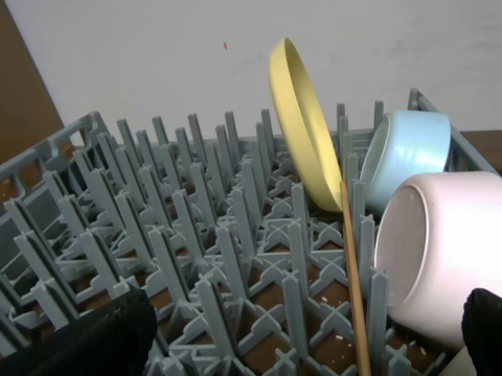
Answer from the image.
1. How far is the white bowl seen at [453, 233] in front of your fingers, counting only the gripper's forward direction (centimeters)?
The white bowl seen at [453, 233] is 8.2 centimeters ahead.
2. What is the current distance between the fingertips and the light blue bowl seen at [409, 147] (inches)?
Around 8.7 inches to the light blue bowl seen at [409, 147].
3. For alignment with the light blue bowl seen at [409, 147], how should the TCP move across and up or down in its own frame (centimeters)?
The in-plane displacement from the gripper axis to the light blue bowl seen at [409, 147] amounts to 8.9 centimeters to the right and 2.3 centimeters down.
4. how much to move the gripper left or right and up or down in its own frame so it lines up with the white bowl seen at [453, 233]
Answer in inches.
The in-plane displacement from the gripper axis to the white bowl seen at [453, 233] amounts to 3.2 inches to the right and 1.2 inches down.
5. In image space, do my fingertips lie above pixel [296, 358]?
Yes.
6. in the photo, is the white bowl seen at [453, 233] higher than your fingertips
Yes.
